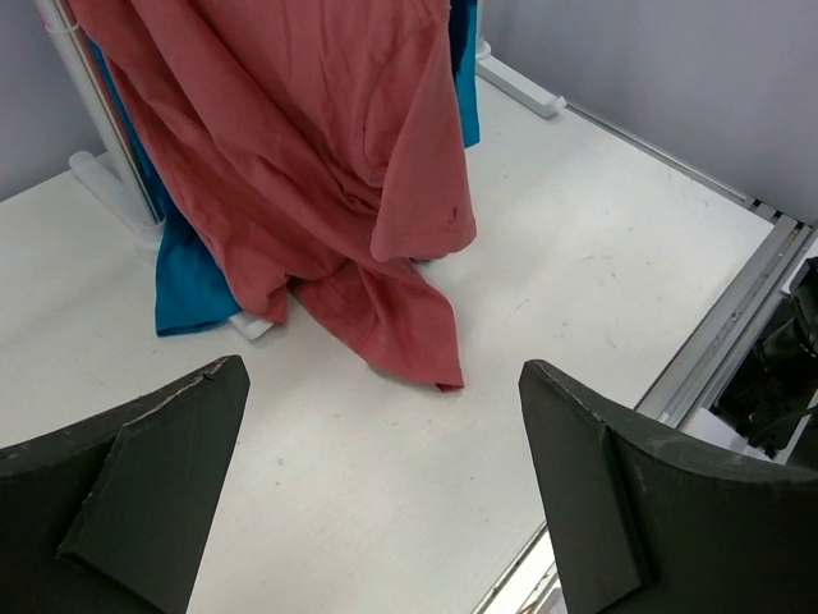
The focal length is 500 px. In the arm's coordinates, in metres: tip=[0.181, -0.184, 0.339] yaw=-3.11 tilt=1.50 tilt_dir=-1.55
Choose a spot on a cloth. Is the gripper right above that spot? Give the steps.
Cloth: at (297, 122)
Spot straight below the gripper: (370, 557)
Offset right in the image ≈ -0.076 m
Offset up in the image ≈ 0.305 m
Image right, in the arm's axes = (cos(yaw), sin(yaw)) = (cos(-3.11), sin(-3.11)) = (-1.000, -0.032)
Image up, in the arm's axes = (-sin(yaw), cos(yaw)) = (0.032, -1.000)
Move = offset right · image right + offset up · image up = -0.076 · (-1.000, -0.032) + 0.305 · (0.032, -1.000) = (0.086, -0.303) m
Goal = tip + move = (0.181, -0.184) + (0.086, -0.303) = (0.267, -0.487) m
Distance to move = √(0.086² + (-0.303)²) = 0.315 m
Lined up (within 0.02 m)? 0.315 ≥ 0.02, so no
